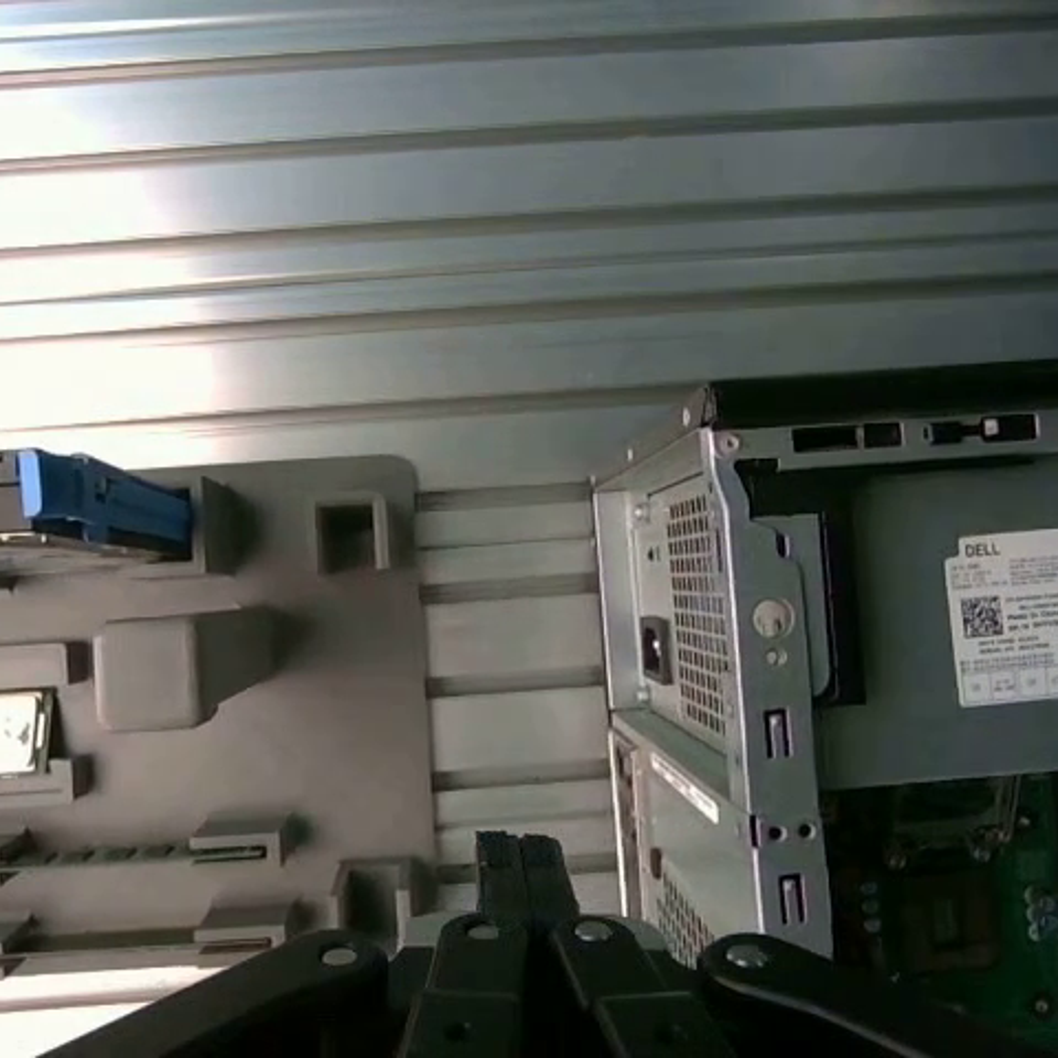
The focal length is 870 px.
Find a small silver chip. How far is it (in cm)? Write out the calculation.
Position in the image: (5, 721)
Endpoints: (3, 693), (3, 774)
Apparent size = 774 - 693 = 81 px
True size: about 3.3 cm
Distance = focal length * true size / apparent size = 870 * 3.3 / 81 = 35.4 cm
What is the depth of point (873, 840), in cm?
34.9
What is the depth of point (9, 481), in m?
0.217
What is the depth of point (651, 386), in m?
0.380
